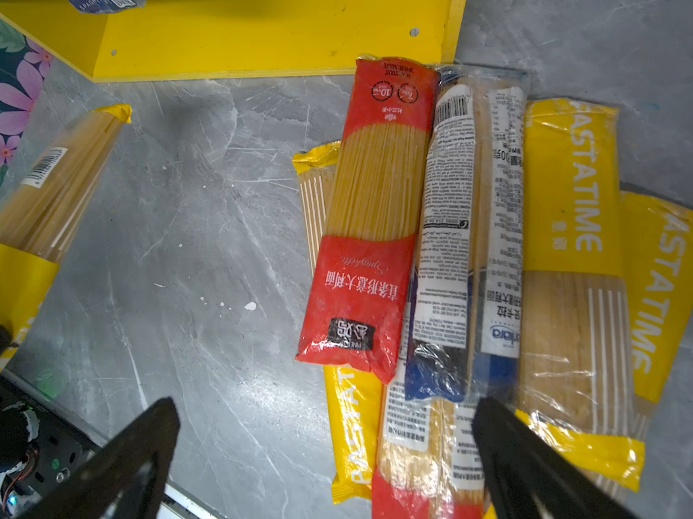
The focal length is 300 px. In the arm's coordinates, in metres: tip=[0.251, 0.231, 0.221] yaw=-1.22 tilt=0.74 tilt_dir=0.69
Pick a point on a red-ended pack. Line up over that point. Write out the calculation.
Red-ended pack: at (353, 320)
Going straight down, the gripper lands at: (377, 352)
Gap right in the image ≈ -0.016 m
Gap up in the image ≈ 0.024 m
Image right, in the arm's axes = (cos(yaw), sin(yaw)) = (cos(-1.22), sin(-1.22)) = (0.344, -0.939)
Image up, in the arm's axes = (-sin(yaw), cos(yaw)) = (0.939, 0.344)
Move = gap right * image right + gap up * image up = -0.016 * (0.344, -0.939) + 0.024 * (0.939, 0.344) = (0.017, 0.023) m
Goal = tip + move = (0.251, 0.231) + (0.017, 0.023) = (0.268, 0.254) m
Length of the move = sqrt(0.017^2 + 0.023^2) = 0.029 m
Lined up before moving (within 0.02 m)? 0.029 >= 0.02, so no
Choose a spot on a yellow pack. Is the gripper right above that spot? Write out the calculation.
Yellow pack: at (670, 237)
Going straight down, the gripper lands at: (377, 352)
Gap right in the image ≈ 0.217 m
Gap up in the image ≈ 0.078 m
Image right, in the arm's axes = (cos(yaw), sin(yaw)) = (cos(-1.22), sin(-1.22)) = (0.344, -0.939)
Image up, in the arm's axes = (-sin(yaw), cos(yaw)) = (0.939, 0.344)
Move = gap right * image right + gap up * image up = 0.217 * (0.344, -0.939) + 0.078 * (0.939, 0.344) = (0.148, -0.177) m
Goal = tip + move = (0.251, 0.231) + (0.148, -0.177) = (0.399, 0.054) m
Length of the move = sqrt(0.148^2 + (-0.177)^2) = 0.231 m
Lined up (within 0.02 m)? 0.231 >= 0.02, so no
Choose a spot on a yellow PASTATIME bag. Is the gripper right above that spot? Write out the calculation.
Yellow PASTATIME bag: at (571, 237)
Going straight down, the gripper lands at: (377, 352)
Gap right in the image ≈ 0.148 m
Gap up in the image ≈ 0.080 m
Image right, in the arm's axes = (cos(yaw), sin(yaw)) = (cos(-1.22), sin(-1.22)) = (0.344, -0.939)
Image up, in the arm's axes = (-sin(yaw), cos(yaw)) = (0.939, 0.344)
Move = gap right * image right + gap up * image up = 0.148 * (0.344, -0.939) + 0.080 * (0.939, 0.344) = (0.126, -0.111) m
Goal = tip + move = (0.251, 0.231) + (0.126, -0.111) = (0.377, 0.120) m
Length of the move = sqrt(0.126^2 + (-0.111)^2) = 0.168 m
Lined up (within 0.02 m)? 0.168 >= 0.02, so no
